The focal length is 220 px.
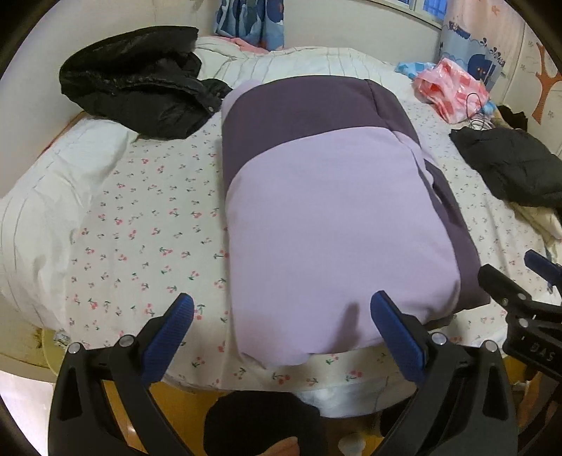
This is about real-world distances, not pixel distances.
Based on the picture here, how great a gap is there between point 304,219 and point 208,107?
0.47 metres

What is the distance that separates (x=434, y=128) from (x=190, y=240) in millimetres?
736

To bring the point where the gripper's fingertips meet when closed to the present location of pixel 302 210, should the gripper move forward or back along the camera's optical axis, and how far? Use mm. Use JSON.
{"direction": "forward", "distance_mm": 26}

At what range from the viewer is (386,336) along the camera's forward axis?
87mm

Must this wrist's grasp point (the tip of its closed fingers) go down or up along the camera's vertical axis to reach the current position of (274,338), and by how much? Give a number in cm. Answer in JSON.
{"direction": "down", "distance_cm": 3.3}

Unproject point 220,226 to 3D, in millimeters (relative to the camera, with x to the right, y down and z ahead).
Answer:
(-84, -11, 289)

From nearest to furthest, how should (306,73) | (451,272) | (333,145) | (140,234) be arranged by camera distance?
(451,272), (333,145), (140,234), (306,73)

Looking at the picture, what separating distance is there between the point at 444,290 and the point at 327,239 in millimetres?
104

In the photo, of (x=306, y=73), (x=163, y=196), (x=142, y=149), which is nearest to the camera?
(x=163, y=196)

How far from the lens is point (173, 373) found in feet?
0.58

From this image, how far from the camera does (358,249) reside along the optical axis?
0.14 metres

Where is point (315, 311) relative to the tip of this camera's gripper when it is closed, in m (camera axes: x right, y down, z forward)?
(0.022, 0.014, -0.001)

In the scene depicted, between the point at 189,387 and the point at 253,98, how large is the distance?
0.36 metres

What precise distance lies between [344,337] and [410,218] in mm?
102

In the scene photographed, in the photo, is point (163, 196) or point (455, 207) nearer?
point (455, 207)

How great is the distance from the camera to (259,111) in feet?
0.75

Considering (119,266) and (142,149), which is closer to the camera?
(119,266)

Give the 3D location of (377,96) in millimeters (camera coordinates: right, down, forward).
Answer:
(119, -172, 208)

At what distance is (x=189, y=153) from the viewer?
382 millimetres

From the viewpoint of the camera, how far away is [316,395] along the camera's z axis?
0.618 ft

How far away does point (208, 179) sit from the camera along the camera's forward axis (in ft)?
1.14

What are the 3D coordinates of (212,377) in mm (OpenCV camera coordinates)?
(-70, 146, 178)

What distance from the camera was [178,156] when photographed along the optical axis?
0.37 metres

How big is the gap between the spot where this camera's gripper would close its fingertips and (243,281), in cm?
3.9

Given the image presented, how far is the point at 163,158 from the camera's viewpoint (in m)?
0.37

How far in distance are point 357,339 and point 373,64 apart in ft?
3.48

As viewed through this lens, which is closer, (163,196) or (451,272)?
(451,272)
